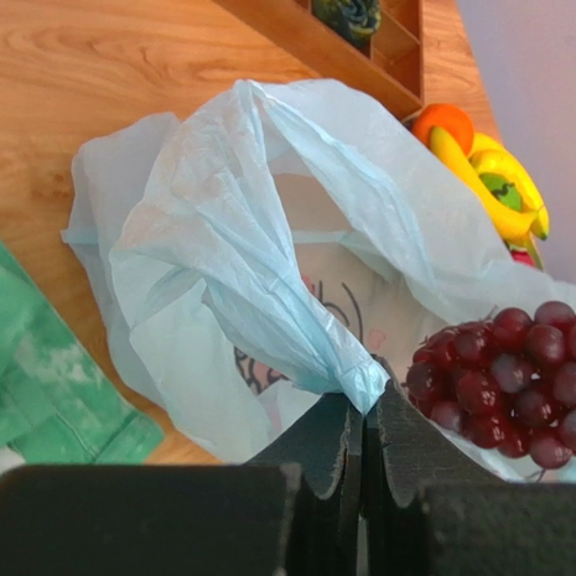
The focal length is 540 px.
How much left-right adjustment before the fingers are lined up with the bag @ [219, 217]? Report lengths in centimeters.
3.6 cm left

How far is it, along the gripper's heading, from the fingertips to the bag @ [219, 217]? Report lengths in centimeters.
1.8 cm

